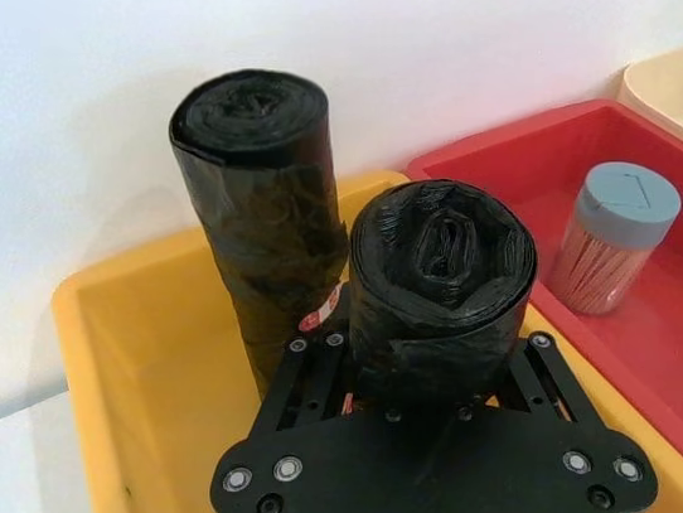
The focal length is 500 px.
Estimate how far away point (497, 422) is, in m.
0.118
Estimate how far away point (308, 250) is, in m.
0.167
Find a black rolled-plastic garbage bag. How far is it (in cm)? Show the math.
Position in the image: (444, 261)
Edges: (443, 180), (443, 403)
Apparent size = 403 - 180 = 223 px
Physical size ≈ 6.0 cm
Depth = focal length × physical size / apparent size = 500 × 6.0 / 223 = 13.5 cm
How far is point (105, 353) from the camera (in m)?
0.223
